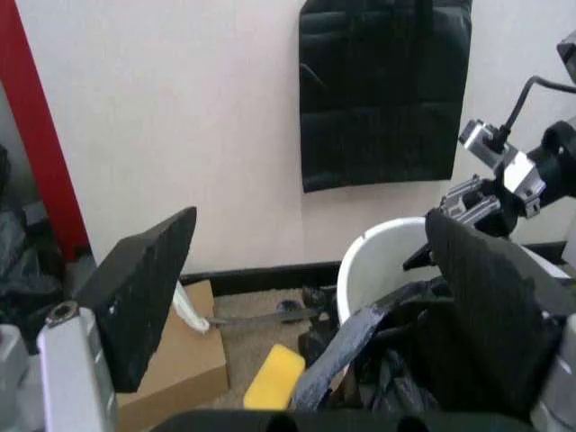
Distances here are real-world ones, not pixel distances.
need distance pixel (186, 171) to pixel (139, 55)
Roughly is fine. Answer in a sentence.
I get 7 inches.
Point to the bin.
(382, 261)
